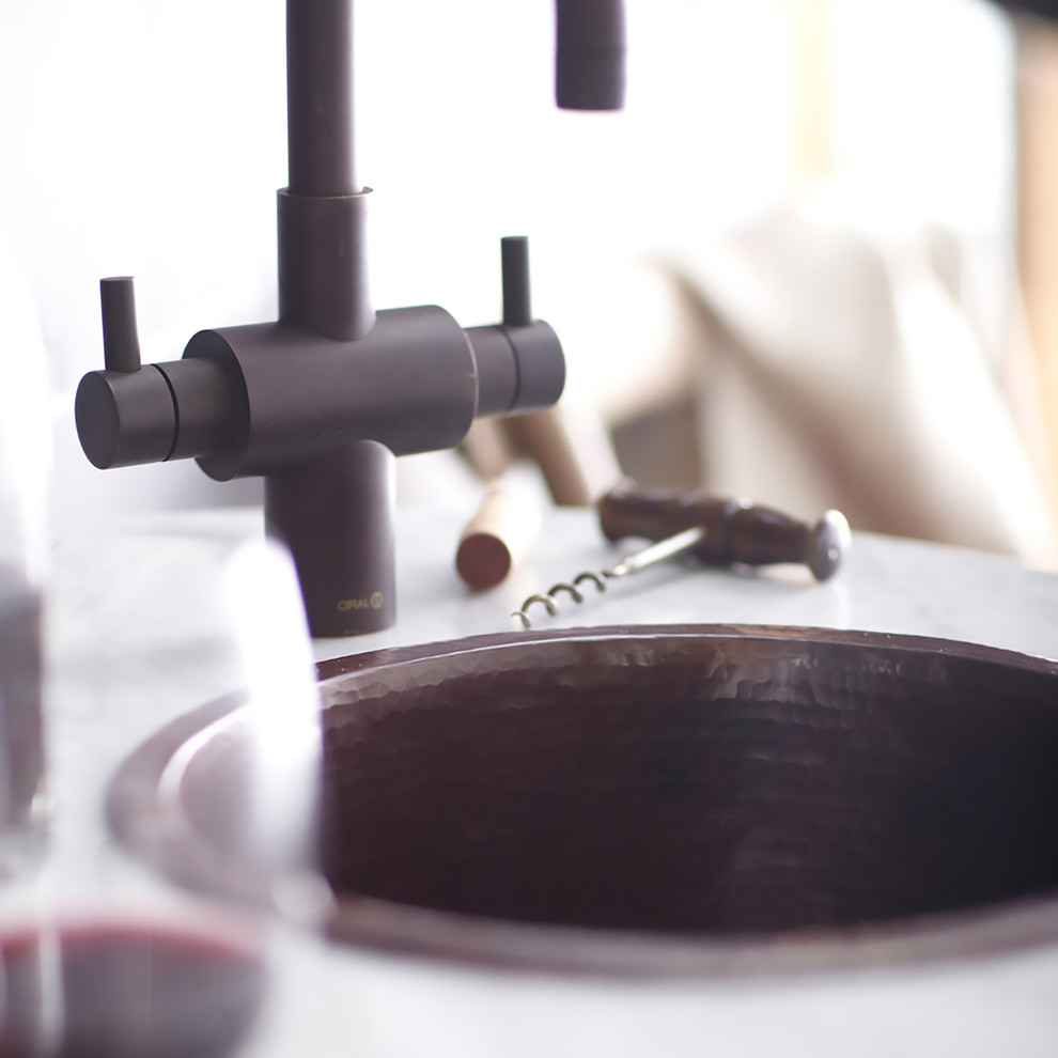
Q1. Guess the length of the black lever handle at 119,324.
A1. 0.033 m or so.

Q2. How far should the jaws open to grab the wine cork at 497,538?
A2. Close to 0.026 m.

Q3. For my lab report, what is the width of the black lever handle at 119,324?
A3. Maybe 0.011 m.

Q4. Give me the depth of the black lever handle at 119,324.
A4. About 0.757 m.

